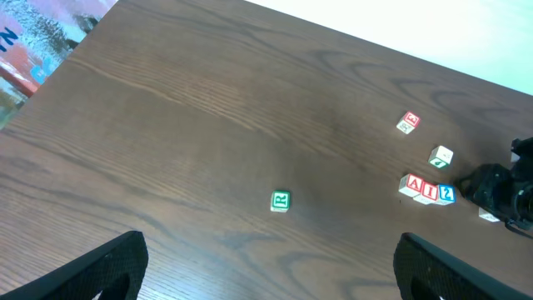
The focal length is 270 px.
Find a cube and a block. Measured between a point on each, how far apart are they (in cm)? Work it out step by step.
Cube: at (410, 187), depth ≈ 50.3 cm
Block: at (280, 200), depth ≈ 47.3 cm
Difference across the image ≈ 24.5 cm
Depth difference = 50.3 - 47.3 = 3.0 cm
Straight-line distance = sqrt(difference across the image^2 + depth difference^2) = sqrt(24.5^2 + 3.0^2) = 24.7 cm
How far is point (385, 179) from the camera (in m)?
0.537
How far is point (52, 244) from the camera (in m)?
0.446
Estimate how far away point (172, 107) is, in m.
0.565
